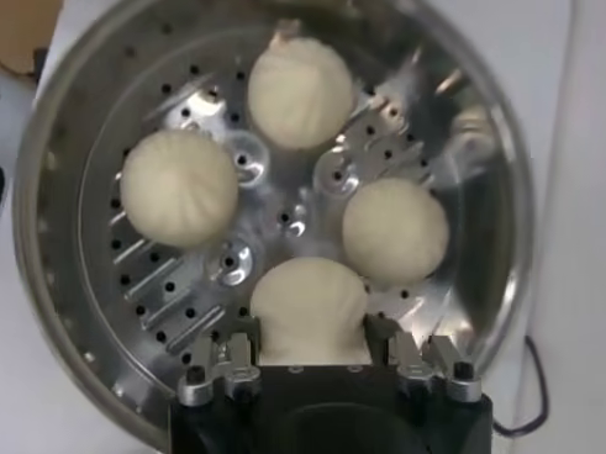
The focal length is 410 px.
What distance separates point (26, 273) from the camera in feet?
0.649

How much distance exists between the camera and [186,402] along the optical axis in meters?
0.139

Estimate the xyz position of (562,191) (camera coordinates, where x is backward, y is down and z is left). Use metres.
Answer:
(-0.498, -0.043, -0.316)

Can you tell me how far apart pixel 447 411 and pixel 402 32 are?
0.777 ft

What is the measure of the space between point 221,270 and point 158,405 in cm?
9.4

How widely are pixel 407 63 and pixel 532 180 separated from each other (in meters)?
0.120

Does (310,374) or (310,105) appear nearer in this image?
(310,374)

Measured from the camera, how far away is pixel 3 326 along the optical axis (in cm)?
39.0

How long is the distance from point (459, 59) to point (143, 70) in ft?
0.691

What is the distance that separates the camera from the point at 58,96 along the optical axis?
21.4 cm

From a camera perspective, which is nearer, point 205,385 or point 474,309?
point 205,385

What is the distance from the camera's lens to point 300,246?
29.7 centimetres

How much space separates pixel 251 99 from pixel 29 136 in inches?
5.34

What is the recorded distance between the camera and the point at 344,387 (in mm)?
150

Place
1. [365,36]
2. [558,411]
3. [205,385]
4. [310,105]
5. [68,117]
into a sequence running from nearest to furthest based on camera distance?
[205,385] < [68,117] < [310,105] < [365,36] < [558,411]

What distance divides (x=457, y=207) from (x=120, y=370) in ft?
0.830

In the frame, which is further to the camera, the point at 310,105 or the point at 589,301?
the point at 589,301

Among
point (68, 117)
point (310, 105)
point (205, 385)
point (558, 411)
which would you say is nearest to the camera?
point (205, 385)

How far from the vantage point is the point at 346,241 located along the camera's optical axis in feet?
0.950

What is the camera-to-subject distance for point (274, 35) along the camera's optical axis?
30.1 cm

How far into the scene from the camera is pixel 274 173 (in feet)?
0.984

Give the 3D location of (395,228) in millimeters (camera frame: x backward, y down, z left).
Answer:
(-271, 1, -61)

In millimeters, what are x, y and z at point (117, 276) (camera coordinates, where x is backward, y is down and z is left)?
(-272, 34, 126)
